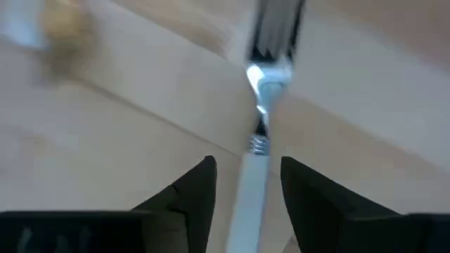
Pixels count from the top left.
You point straight at the silver fork after moving 12 mm right and 52 mm up.
From where the picture was taken, the silver fork is about 121 mm away.
